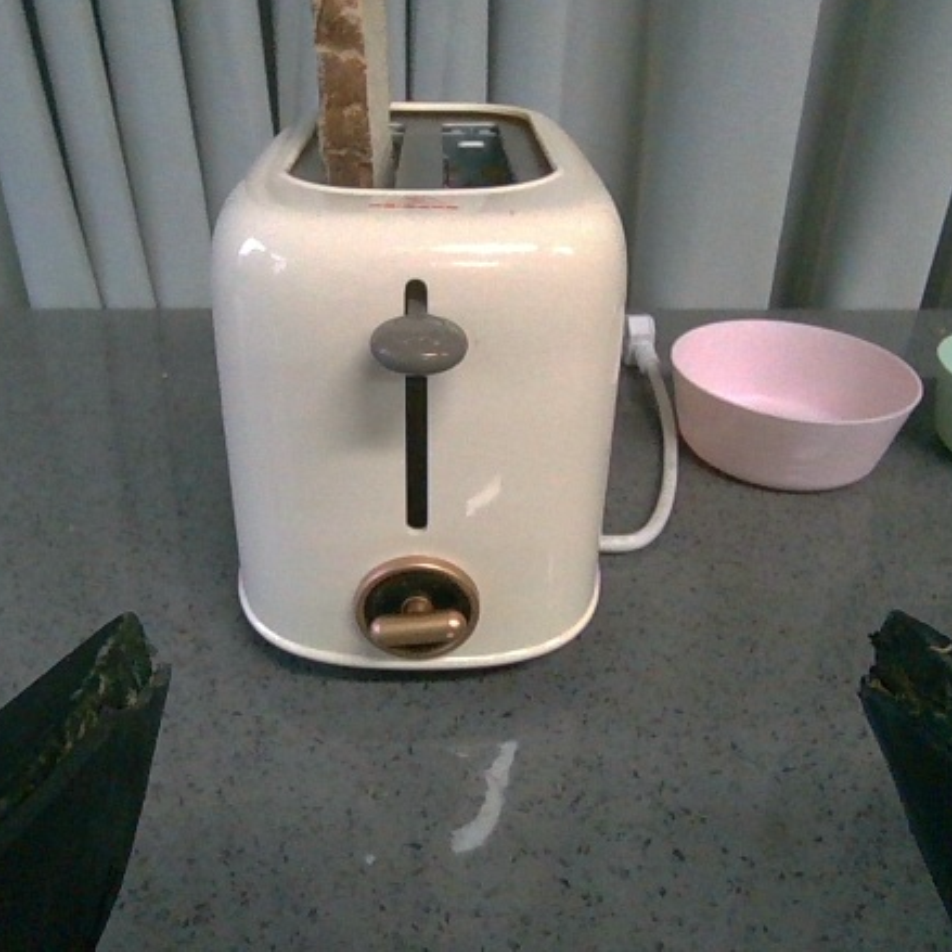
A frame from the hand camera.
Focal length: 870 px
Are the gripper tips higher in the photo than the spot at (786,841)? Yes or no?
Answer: Yes.
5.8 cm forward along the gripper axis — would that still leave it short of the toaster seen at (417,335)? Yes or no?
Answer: Yes.
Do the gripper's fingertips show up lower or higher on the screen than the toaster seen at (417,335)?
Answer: Lower.
